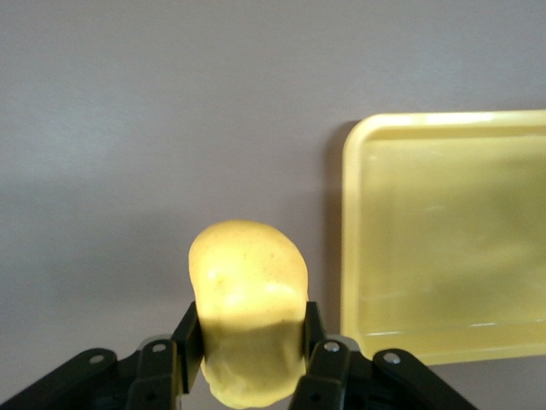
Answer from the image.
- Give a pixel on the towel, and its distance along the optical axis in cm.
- not visible
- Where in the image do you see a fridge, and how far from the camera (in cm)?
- fridge not visible
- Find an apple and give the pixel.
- apple not visible
- Please determine how far apart the oblong yellow potato at pixel column 248, row 309 and pixel column 34, row 330 are. Round it.
- 32 cm
